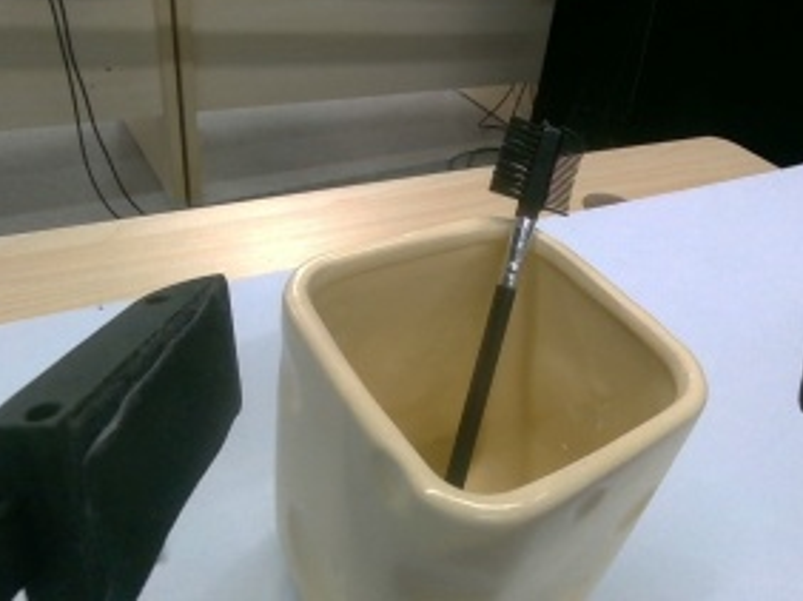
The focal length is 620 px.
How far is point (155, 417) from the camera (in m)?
0.071
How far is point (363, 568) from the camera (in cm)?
13.0
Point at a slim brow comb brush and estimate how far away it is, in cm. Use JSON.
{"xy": [542, 152], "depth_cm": 17.2}
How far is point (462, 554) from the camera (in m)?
0.108
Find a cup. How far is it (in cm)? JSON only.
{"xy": [391, 536], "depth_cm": 11.5}
